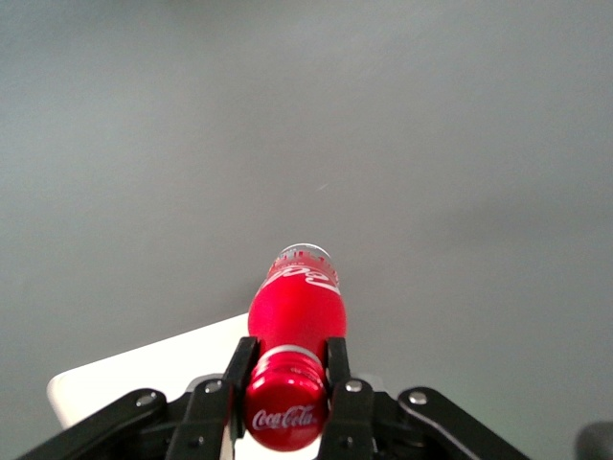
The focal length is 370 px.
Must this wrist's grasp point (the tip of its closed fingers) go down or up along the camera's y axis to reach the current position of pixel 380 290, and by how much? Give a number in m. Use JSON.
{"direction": "down", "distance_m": 0.032}

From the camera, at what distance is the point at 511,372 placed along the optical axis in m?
0.545

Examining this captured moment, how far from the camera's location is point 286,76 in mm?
466

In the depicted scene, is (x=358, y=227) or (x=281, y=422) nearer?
(x=281, y=422)

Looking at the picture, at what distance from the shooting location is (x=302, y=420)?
11.4cm

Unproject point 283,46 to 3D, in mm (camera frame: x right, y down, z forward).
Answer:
(-35, -230, 458)

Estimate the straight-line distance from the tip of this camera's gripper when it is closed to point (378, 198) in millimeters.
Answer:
368

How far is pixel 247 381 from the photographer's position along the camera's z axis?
0.130m

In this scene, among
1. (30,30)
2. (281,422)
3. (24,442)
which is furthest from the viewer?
(24,442)

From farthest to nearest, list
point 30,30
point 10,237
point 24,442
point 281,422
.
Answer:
1. point 24,442
2. point 10,237
3. point 30,30
4. point 281,422

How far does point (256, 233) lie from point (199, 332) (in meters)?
0.175

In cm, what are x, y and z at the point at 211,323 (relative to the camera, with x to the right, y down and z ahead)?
(-14.7, 13.7, 54.4)

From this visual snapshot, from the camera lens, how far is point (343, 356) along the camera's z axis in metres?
0.127

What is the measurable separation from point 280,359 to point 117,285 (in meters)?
0.497

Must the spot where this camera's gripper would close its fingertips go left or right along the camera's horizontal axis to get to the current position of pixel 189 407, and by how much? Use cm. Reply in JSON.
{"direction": "left", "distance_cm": 2.3}

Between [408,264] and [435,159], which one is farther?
[408,264]

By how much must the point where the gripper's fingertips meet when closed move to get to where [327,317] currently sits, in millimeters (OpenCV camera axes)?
(17, -16, 5)

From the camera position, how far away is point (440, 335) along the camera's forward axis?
0.536 metres

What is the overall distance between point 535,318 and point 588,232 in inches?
5.46

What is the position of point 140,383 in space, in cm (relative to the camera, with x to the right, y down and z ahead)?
(-26.4, 23.7, 56.7)

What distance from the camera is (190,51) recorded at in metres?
0.462

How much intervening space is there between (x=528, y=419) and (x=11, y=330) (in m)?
0.800

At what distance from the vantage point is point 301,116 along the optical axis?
1.561 ft

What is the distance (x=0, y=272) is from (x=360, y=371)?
550 millimetres

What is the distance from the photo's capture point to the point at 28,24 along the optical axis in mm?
461

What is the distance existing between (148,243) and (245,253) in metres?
0.138

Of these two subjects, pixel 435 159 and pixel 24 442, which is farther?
pixel 24 442
